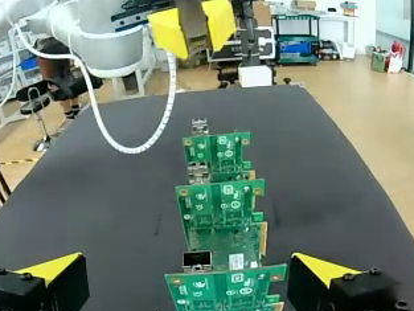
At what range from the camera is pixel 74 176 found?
501 mm

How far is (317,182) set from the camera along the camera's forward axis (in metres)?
0.410

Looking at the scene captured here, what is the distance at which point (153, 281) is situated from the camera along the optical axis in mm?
294

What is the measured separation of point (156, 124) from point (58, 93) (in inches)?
72.26

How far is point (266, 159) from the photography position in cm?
48.2

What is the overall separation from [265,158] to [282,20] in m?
3.801

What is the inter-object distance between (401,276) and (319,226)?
0.130 metres

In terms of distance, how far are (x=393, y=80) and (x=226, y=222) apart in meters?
3.724

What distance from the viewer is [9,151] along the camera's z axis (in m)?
2.472

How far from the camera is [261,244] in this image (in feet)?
0.757

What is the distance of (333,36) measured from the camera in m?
3.778

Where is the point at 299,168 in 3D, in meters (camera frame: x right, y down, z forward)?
(0.154, 0.022, 0.447)

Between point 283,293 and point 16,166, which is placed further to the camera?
point 16,166

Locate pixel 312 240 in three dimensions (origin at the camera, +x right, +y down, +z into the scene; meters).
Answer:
(0.132, 0.104, 0.318)

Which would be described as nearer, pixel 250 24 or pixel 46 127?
pixel 250 24

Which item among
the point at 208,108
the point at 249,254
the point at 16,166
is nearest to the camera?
the point at 249,254

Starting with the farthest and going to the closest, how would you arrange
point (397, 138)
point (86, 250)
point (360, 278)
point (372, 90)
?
point (372, 90) → point (397, 138) → point (86, 250) → point (360, 278)

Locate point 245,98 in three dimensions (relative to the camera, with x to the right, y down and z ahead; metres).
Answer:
(0.102, -0.151, 0.726)

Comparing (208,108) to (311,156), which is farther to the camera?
(208,108)

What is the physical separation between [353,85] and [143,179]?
9.997 feet

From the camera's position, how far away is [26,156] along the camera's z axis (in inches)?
90.18

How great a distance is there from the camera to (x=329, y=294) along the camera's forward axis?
0.072 metres

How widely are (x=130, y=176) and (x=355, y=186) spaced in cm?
37.8
